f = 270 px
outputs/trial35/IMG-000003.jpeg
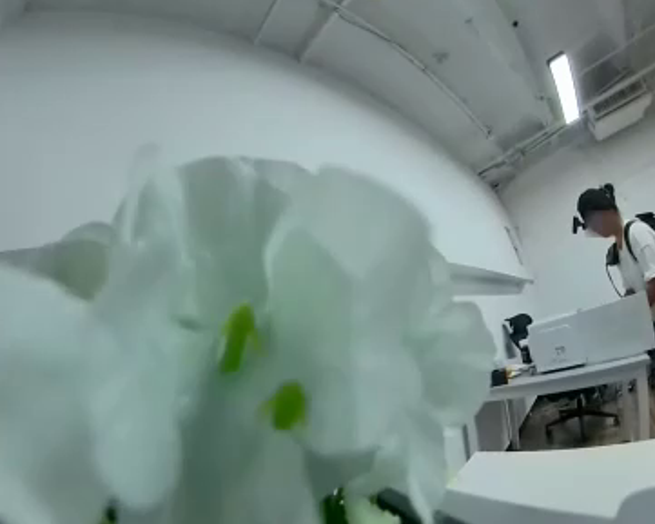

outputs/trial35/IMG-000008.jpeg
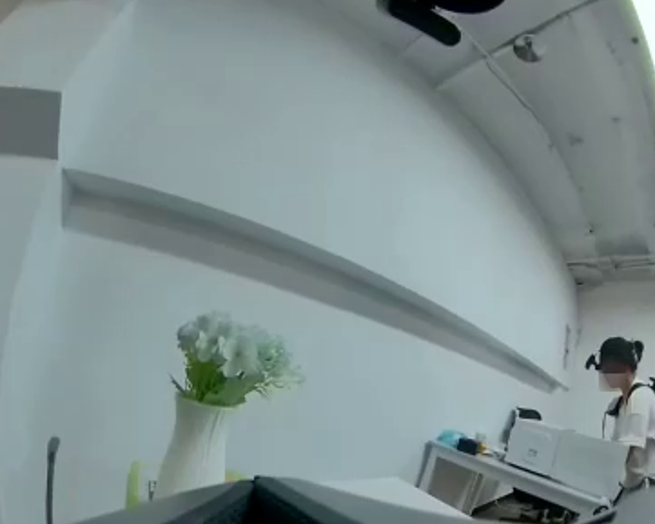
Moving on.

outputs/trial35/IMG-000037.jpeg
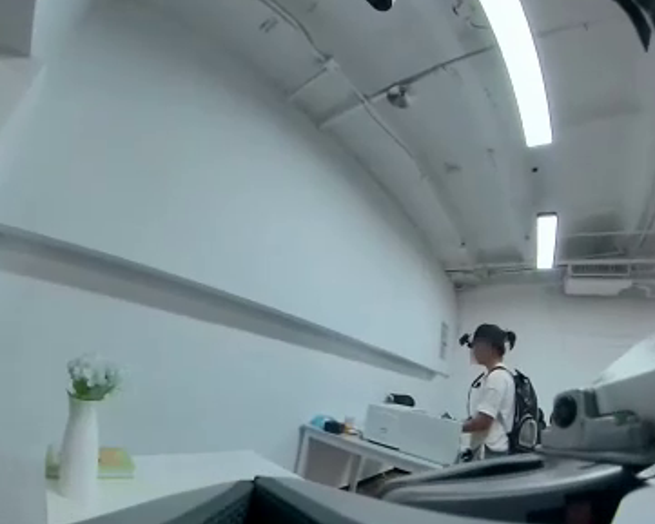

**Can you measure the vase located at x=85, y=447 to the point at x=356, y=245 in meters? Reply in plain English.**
The 3D distance between the vase located at x=85, y=447 and the point at x=356, y=245 comes to 2.23 m.

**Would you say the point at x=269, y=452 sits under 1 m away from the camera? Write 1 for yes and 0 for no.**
0

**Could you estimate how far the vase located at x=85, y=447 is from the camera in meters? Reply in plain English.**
Relative to the camera, the vase located at x=85, y=447 sits at a depth of 0.33 m.

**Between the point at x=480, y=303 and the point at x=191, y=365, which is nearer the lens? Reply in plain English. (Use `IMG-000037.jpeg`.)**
Between the point at x=480, y=303 and the point at x=191, y=365, the nearer to the camera turns out to be the point at x=191, y=365.

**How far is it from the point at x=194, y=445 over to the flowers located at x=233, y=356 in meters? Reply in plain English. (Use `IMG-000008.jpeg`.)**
The actual distance between the point at x=194, y=445 and the flowers located at x=233, y=356 is close to 0.11 m.

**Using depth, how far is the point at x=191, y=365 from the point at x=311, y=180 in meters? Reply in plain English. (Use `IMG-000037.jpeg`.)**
Straight-line distance, the point at x=191, y=365 to the point at x=311, y=180: 1.49 m.

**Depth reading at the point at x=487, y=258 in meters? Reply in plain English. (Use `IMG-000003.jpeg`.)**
The point at x=487, y=258 sits 2.37 m from the camera.

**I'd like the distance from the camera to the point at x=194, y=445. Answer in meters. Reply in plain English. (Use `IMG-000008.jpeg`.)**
The camera depth at the point at x=194, y=445 is 0.22 m.

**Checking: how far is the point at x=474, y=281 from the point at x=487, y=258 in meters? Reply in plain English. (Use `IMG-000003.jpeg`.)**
As the crow flies, the point at x=474, y=281 to the point at x=487, y=258 is 0.25 m.

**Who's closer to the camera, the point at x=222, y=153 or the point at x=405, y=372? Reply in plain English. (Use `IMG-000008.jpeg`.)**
Of the point at x=222, y=153 and the point at x=405, y=372, the camera is closer to the point at x=222, y=153.

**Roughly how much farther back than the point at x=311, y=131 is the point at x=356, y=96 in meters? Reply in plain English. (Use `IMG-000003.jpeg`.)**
From the camera, the point at x=356, y=96 is more distant than the point at x=311, y=131 by 0.76 m.

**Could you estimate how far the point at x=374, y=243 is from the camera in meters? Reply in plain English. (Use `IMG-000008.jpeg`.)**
Relative to the camera, the point at x=374, y=243 sits at a depth of 1.21 m.

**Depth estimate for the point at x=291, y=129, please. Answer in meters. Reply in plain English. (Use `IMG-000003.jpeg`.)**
The point at x=291, y=129 sits 1.24 m from the camera.

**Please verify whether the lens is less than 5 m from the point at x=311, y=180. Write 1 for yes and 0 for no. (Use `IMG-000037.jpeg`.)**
1

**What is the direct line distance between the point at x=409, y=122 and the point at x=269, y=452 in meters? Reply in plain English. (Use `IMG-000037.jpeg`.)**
Going straight from the point at x=409, y=122 to the point at x=269, y=452 covers 2.85 m.

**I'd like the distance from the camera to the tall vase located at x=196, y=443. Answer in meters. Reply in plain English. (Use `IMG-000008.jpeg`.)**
The estimated depth of the tall vase located at x=196, y=443 from the camera is 0.22 m.

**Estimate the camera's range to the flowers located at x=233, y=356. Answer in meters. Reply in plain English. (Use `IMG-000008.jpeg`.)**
The camera sees the flowers located at x=233, y=356 at a depth of 0.24 m.

